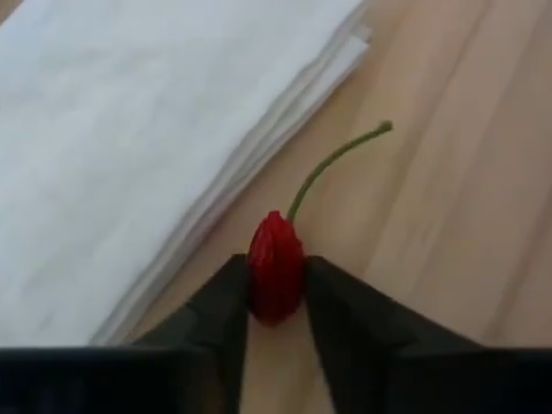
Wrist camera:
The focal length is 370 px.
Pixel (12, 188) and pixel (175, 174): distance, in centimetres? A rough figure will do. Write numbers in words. Five centimetres
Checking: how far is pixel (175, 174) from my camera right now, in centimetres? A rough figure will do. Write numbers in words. Eleven centimetres
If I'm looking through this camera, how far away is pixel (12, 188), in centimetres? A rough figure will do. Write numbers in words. Eleven centimetres
